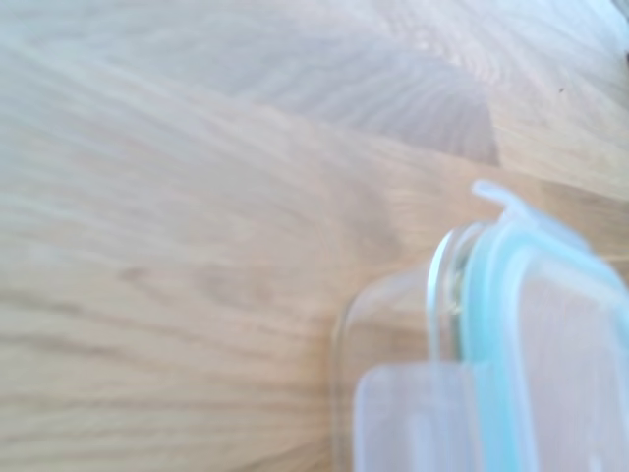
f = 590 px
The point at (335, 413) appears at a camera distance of 17.4 centimeters.
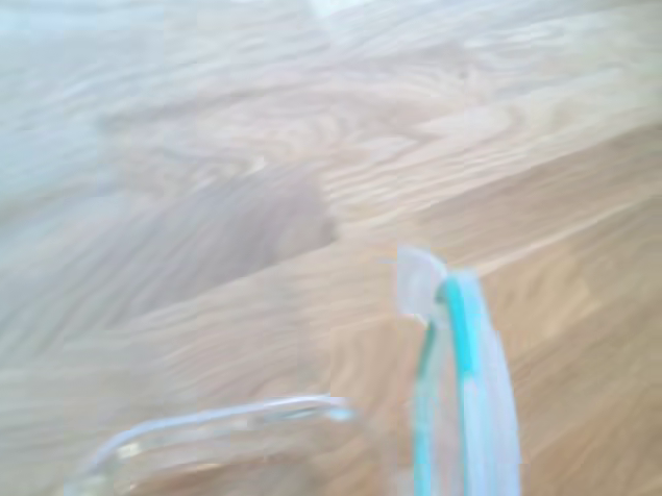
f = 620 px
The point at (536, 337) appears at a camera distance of 37.7 centimeters.
